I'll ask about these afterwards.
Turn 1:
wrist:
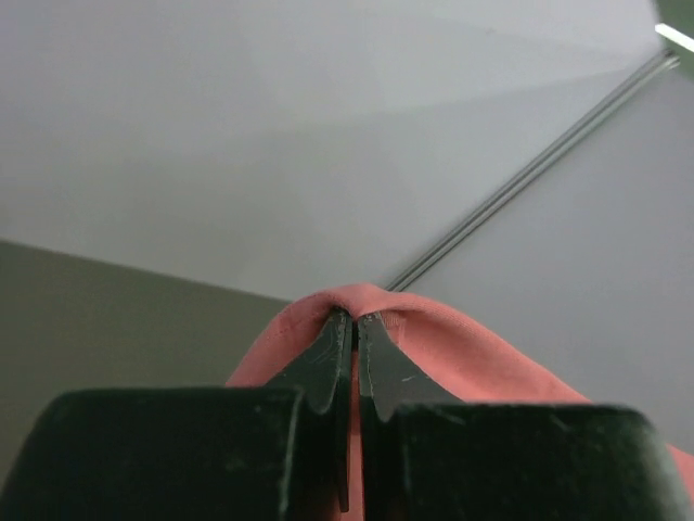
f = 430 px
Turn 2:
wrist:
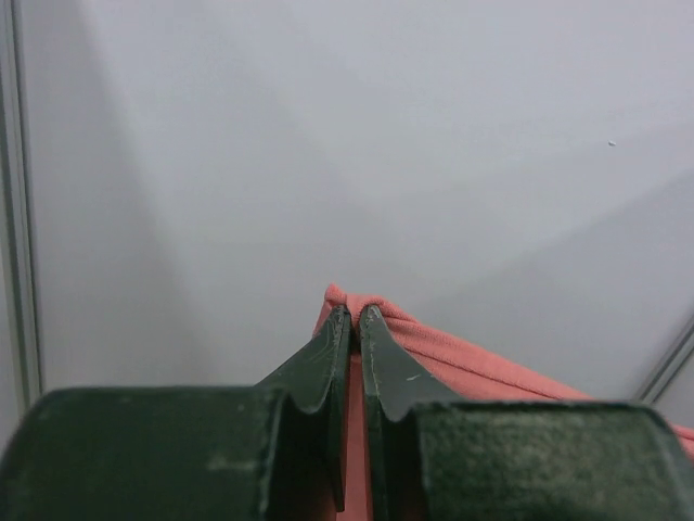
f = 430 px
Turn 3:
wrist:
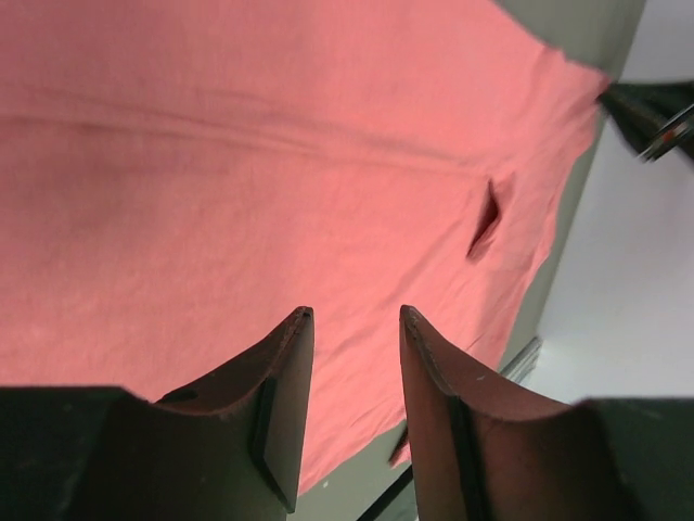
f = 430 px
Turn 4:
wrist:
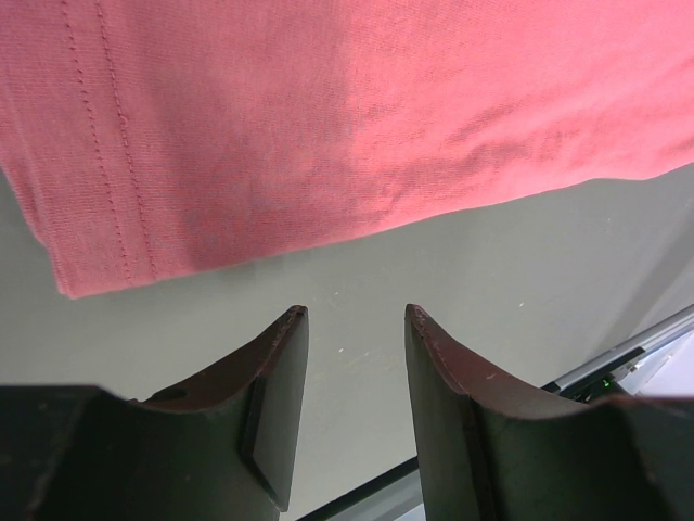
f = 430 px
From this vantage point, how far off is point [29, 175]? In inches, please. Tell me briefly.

The depth is 3.8 in.

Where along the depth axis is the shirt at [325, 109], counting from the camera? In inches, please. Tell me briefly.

Estimated at 4.9 in.

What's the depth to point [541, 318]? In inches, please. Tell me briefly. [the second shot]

Maybe 31.8 in.

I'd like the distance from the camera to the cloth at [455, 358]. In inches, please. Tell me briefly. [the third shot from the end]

6.0 in.

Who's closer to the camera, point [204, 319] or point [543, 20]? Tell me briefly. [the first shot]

The nearer one is point [543, 20].

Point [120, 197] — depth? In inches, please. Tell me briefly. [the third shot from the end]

Somewhere near 23.4 in.

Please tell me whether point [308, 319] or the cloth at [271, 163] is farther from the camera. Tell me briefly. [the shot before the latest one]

I'd go with the cloth at [271, 163].

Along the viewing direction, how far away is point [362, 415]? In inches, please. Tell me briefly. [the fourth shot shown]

Close to 11.4 in.

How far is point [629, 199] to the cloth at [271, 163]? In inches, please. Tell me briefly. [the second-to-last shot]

Roughly 26.1 in.

